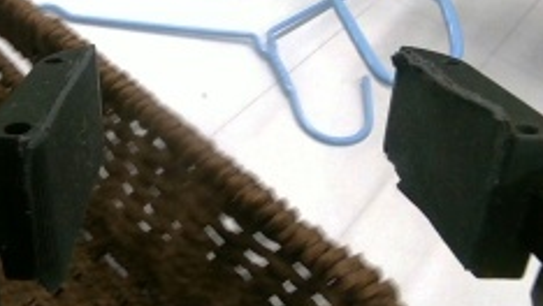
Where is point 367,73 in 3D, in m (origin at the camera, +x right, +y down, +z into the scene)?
(0.064, -0.055, 0.348)

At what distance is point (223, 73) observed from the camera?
0.33m

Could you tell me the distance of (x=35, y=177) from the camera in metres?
0.07

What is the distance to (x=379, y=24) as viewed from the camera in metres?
0.38

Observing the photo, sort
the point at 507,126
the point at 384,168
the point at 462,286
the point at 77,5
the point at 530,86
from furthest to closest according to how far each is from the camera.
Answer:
the point at 530,86
the point at 77,5
the point at 384,168
the point at 462,286
the point at 507,126

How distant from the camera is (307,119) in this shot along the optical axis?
0.31m

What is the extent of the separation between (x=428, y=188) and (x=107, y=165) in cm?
12.5

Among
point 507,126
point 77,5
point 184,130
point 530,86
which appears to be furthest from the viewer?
point 530,86

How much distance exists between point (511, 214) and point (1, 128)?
82mm

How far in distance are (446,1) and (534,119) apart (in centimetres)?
36.3

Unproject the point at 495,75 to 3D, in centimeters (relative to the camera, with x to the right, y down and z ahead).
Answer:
(15.5, -5.5, 36.8)

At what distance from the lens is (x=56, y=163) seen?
0.08m

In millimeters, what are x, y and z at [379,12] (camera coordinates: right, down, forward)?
(81, -108, 392)

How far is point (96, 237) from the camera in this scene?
0.24 metres

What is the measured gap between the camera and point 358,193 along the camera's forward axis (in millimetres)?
286

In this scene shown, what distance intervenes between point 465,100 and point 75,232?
0.07 meters

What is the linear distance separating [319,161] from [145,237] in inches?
5.24

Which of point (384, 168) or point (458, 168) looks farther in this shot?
point (384, 168)

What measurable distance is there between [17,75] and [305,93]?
175 millimetres

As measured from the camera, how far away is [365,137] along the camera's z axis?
31.2 centimetres

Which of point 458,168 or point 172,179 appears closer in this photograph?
point 458,168

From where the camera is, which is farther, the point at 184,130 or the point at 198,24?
the point at 198,24

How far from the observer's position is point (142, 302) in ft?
0.74
